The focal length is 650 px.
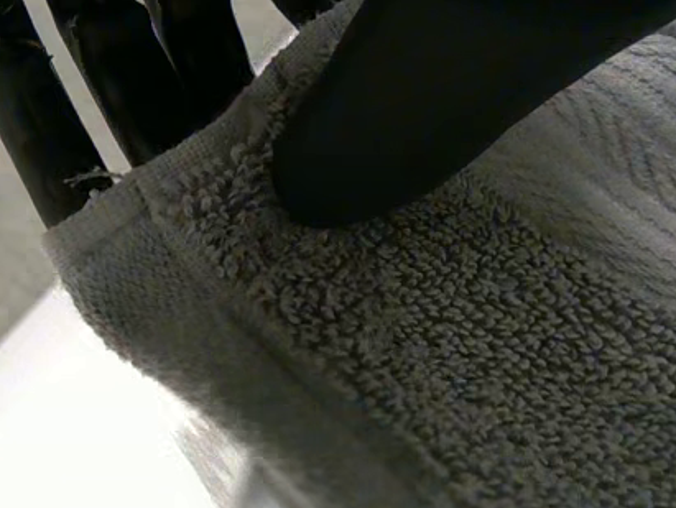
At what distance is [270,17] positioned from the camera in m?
0.668

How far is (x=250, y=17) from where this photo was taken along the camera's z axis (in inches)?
25.76

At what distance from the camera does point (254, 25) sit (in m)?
0.658

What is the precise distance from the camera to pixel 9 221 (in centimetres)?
54.5

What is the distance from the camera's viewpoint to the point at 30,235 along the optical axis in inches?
21.89
